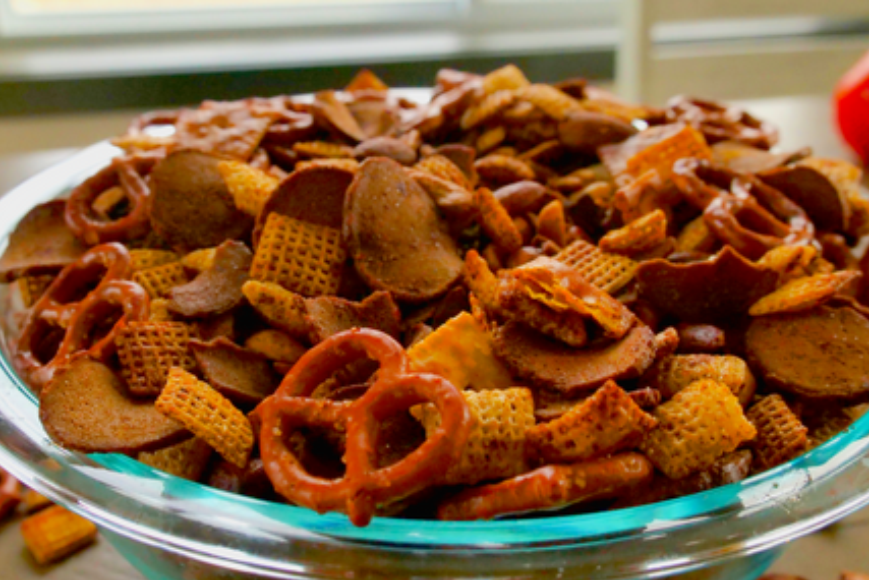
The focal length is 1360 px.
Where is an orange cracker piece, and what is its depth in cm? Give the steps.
Position in the image: (591, 428)
Edge pixels: (528, 448), (642, 412)
Apparent size = √((642 − 528)² + (448 − 412)²) = 120 px
Physical size ≈ 2.5 cm
Distance = focal length × physical size ÷ apparent size = 1360 × 2.5 ÷ 120 = 28.3 cm
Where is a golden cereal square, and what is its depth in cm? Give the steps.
Position in the image: (697, 428)
Edge pixels: (652, 460), (737, 401)
Apparent size = √((737 − 652)² + (460 − 401)²) = 103 px
Physical size ≈ 2.3 cm
Distance = focal length × physical size ÷ apparent size = 1360 × 2.3 ÷ 103 = 30.4 cm
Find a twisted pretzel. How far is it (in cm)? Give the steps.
Position in the image: (359, 428)
Edge pixels: (259, 444), (469, 410)
Apparent size = √((469 − 259)² + (444 − 410)²) = 213 px
Physical size ≈ 4.4 cm
Distance = focal length × physical size ÷ apparent size = 1360 × 4.4 ÷ 213 = 28.1 cm
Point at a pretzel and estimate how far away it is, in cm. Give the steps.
Position in the image: (550, 489)
Edge pixels: (436, 511), (650, 467)
Apparent size = √((650 − 436)² + (511 − 467)²) = 218 px
Physical size ≈ 4.6 cm
Distance = focal length × physical size ÷ apparent size = 1360 × 4.6 ÷ 218 = 28.7 cm
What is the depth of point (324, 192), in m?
0.354
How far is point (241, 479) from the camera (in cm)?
30.3
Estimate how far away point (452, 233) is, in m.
0.362
